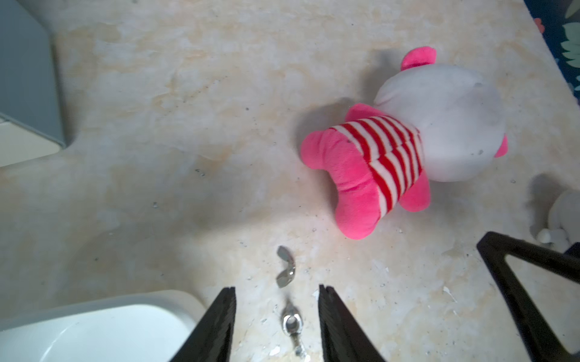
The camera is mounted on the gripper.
### Would you need to slide right to line up with the white box located at (94, 328)?
no

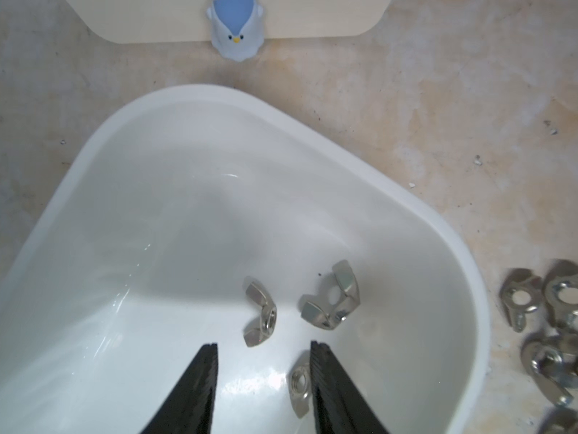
### Would you need to slide right to line up with the shallow white plastic storage box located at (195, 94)?
no

